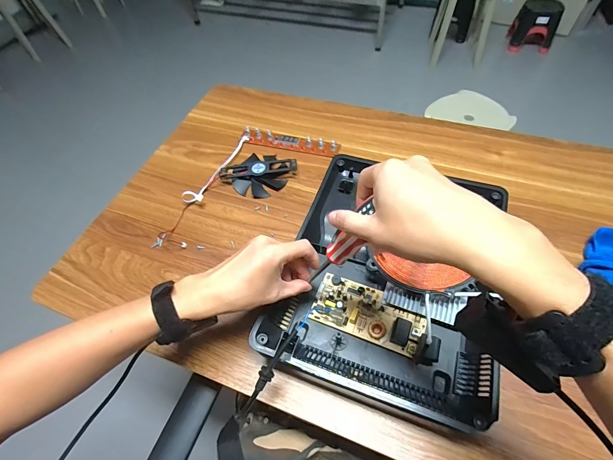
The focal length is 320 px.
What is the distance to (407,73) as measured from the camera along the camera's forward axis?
93.69 inches

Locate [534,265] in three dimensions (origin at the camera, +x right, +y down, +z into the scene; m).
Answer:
(0.130, 0.020, 0.183)

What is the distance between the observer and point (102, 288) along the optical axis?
507 millimetres

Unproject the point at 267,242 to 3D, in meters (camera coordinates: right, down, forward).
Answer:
(-0.043, 0.014, 0.361)

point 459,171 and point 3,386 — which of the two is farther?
point 459,171

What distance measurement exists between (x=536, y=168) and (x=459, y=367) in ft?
1.336

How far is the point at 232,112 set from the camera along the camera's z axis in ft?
2.395

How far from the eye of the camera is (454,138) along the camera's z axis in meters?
0.636

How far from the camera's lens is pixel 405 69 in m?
2.374

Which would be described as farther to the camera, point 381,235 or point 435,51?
point 435,51

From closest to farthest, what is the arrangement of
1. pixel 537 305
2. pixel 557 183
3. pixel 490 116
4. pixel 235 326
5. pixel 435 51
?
pixel 537 305
pixel 235 326
pixel 557 183
pixel 490 116
pixel 435 51

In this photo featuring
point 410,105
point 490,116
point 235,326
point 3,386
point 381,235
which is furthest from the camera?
point 410,105

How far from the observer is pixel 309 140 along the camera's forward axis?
64.4cm

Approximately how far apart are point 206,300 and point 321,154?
390 mm

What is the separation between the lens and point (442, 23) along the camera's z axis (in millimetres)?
2040

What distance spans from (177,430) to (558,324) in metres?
0.493

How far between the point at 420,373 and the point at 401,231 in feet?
0.801

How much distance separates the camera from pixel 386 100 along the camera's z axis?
2490mm

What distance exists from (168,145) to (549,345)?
0.700 metres

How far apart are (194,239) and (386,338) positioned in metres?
0.342

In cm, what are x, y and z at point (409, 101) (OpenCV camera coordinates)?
(77.3, -96.8, 242.9)

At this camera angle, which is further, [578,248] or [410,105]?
[410,105]

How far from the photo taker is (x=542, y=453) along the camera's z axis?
354 mm
